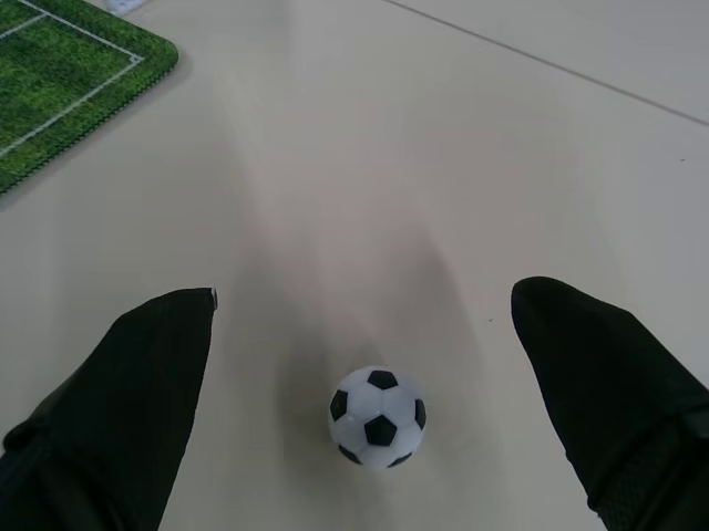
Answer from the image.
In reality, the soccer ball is 24 mm wide.
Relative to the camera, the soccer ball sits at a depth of 108 mm.
